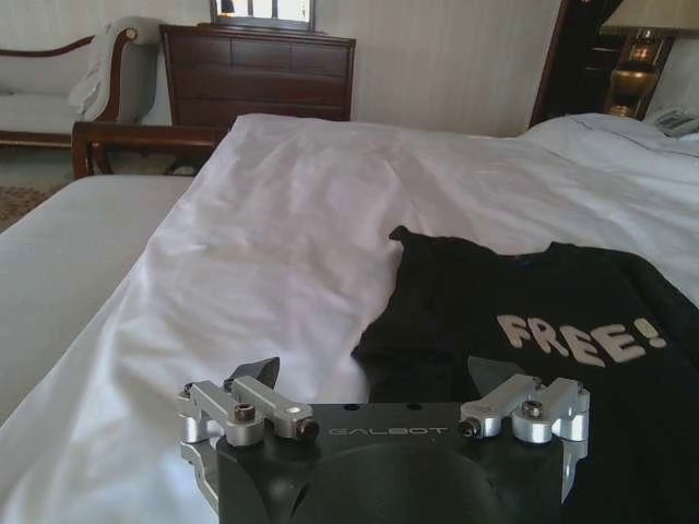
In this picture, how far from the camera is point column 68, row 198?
Maybe 115.9 cm.
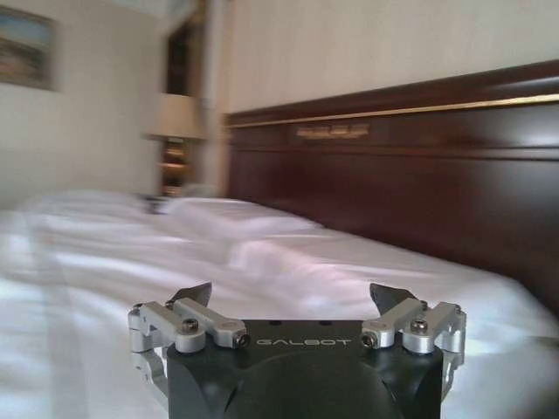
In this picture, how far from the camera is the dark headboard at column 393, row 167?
Maybe 113.8 cm.
